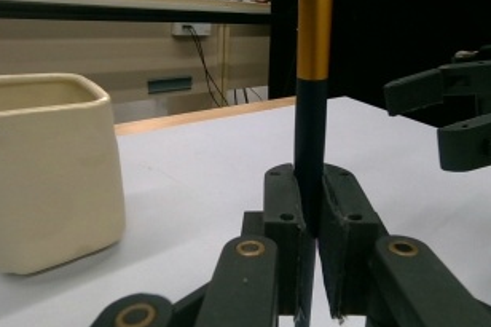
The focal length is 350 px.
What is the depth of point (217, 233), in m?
0.273
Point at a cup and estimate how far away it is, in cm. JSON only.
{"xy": [23, 125], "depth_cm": 17.6}
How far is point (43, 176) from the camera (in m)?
0.192
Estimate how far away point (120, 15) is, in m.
1.018
